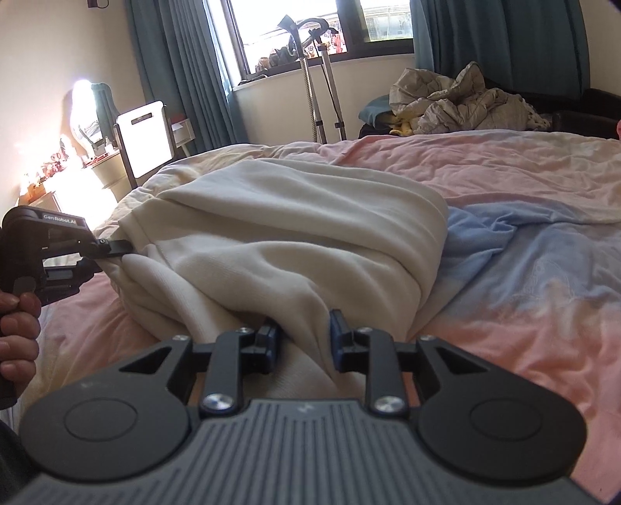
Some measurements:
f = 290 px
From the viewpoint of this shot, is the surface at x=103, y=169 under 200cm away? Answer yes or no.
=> Yes.
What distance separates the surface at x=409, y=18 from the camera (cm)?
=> 126.5cm.
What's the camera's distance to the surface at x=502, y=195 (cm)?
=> 31.8cm.
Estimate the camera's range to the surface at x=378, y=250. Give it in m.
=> 0.166m.
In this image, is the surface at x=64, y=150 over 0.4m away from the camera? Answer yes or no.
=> Yes.
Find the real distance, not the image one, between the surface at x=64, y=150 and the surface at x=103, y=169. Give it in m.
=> 0.265m.
